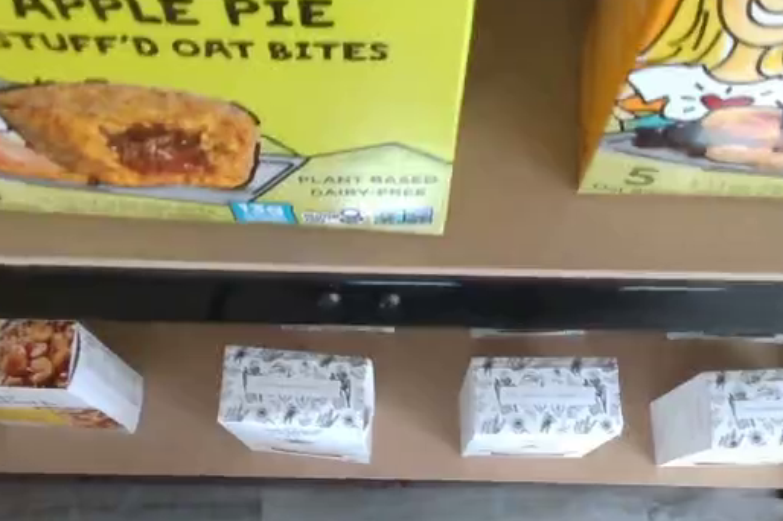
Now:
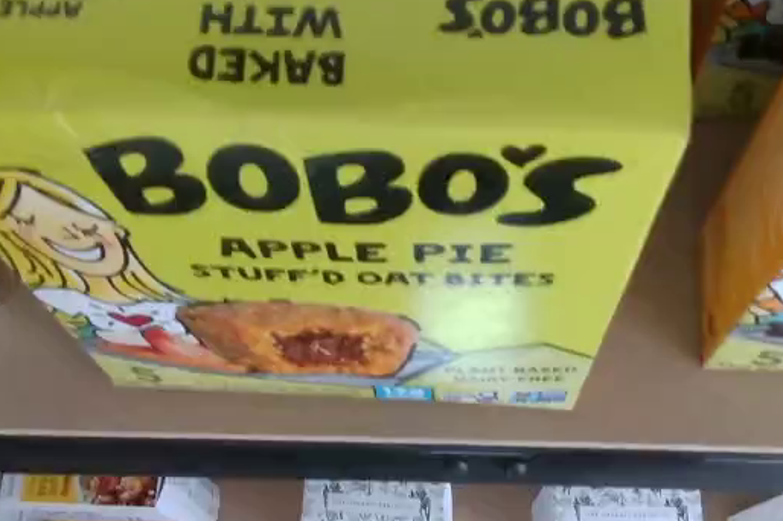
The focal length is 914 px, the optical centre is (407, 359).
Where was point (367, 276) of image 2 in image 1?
[183, 45]
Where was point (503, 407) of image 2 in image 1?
[371, 231]
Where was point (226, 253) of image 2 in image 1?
[20, 13]
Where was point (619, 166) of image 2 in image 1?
out of view
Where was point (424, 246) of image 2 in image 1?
[235, 1]
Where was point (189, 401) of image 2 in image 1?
[36, 224]
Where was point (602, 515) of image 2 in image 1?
[522, 395]
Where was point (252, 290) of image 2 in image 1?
[63, 66]
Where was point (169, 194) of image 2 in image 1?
out of view
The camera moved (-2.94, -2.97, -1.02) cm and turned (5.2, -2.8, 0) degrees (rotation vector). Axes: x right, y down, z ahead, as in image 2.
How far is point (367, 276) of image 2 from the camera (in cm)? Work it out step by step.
In image 1: (183, 45)
Lens distortion: small
With the camera's turn undone = (183, 45) rotated by (-5.2, 2.8, 0) degrees = (235, 138)
Disparity in y = 138 − 276 = -138 px
Pixels from centre = 138 − 359 = -221 px
Depth = (focal length × move down − pixels from centre × move ahead) / disparity = (914 × (-2.97) − (-221) × (-1.02)) / (-138) = (-2714.58 − 225.42) / (-138) = -2940 / (-138) = 21.3 cm
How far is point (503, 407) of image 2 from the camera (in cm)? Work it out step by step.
In image 1: (371, 231)
Lens distortion: small
With the camera's turn undone = (371, 231) rotated by (-5.2, 2.8, 0) degrees = (416, 315)
Disparity in y = 315 − 407 = -92 px
Pixels from centre = 315 − 359 = -44 px
Depth = (focal length × move down − pixels from centre × move ahead) / disparity = (914 × (-2.97) − (-44) × (-1.02)) / (-92) = (-2714.58 − 44.88) / (-92) = -2759.46 / (-92) = 30.0 cm
